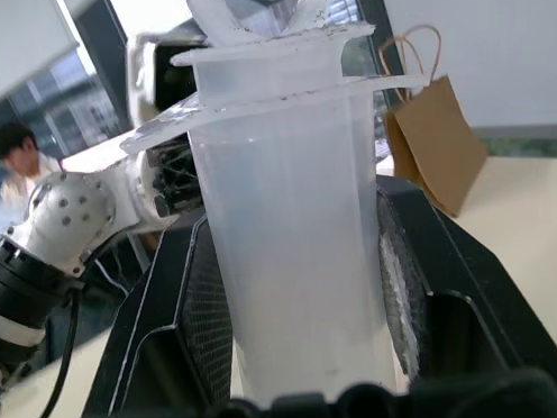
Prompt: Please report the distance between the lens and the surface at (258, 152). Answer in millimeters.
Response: 74 mm

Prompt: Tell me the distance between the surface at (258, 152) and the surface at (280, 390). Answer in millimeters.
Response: 49 mm

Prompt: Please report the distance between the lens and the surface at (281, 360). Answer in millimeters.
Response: 89 mm

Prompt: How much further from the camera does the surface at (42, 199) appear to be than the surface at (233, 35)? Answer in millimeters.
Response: 191 mm

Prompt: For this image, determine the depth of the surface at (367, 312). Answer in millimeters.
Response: 88 mm

